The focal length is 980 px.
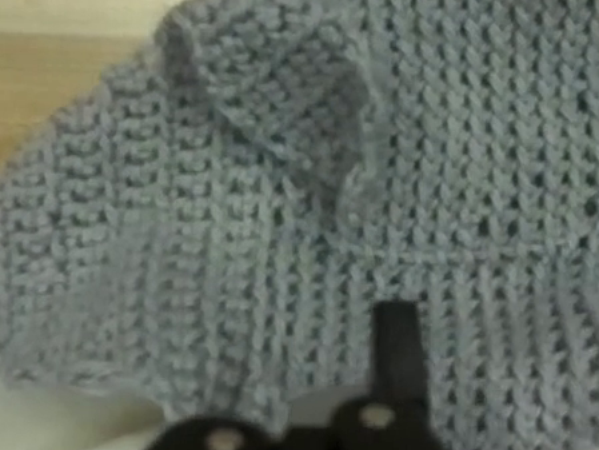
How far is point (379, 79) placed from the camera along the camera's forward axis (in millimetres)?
247

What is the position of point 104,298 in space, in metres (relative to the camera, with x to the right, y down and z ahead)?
(-0.048, 0.018, 0.249)

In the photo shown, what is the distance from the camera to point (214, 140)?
0.256 meters

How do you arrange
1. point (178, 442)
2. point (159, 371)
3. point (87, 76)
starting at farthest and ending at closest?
point (87, 76), point (159, 371), point (178, 442)

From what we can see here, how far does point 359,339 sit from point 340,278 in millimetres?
17

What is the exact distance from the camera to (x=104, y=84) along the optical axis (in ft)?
0.846

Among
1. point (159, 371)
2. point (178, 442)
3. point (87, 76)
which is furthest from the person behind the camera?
point (87, 76)

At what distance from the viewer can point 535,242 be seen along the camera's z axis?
253mm

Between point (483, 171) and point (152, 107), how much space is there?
8.7 cm

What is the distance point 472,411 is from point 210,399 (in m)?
0.067

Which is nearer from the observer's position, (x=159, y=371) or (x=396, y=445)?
(x=396, y=445)

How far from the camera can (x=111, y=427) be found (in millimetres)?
256

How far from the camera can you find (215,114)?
0.834 ft

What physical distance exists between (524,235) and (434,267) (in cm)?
2.5

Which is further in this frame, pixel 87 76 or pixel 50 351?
pixel 87 76

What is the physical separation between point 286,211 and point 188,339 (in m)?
0.042

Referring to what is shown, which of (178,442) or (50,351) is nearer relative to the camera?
(178,442)

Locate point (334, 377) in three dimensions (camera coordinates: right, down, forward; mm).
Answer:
(9, 39, 252)

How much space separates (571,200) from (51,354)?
138mm

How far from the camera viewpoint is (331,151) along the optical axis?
0.247 metres

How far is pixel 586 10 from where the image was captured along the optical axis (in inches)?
9.98

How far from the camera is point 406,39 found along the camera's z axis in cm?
25.2

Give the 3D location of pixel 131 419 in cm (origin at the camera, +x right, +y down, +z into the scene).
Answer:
(-4.3, 5.0, 25.5)
